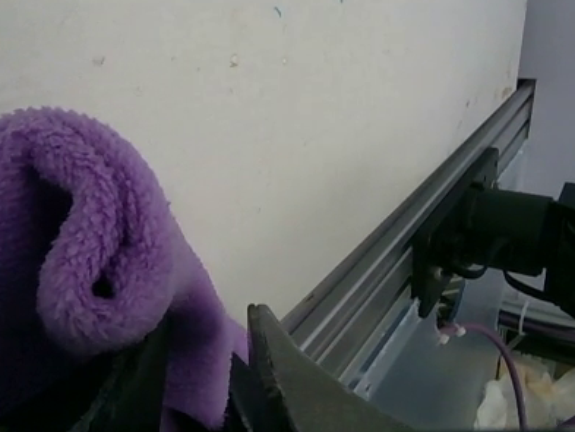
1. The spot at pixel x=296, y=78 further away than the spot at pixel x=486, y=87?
No
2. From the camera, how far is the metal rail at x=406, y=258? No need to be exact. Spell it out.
Thirty-eight centimetres
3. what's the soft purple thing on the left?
a fuzzy towel or cloth
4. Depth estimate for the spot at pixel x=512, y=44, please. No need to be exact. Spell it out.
Fifty-seven centimetres
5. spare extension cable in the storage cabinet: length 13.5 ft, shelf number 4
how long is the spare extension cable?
13.5 ft
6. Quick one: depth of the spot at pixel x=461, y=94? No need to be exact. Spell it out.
Forty-four centimetres
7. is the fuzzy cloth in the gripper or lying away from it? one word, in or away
In
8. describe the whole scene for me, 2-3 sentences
A gripper at the bottom left is holding a fuzzy purple cloth over a scuffed white tabletop. A grooved metal rail runs along the table's edge, with a black device mounted on it at the right. Cables and what looks like a pale plastic bag are visible below the table edge.
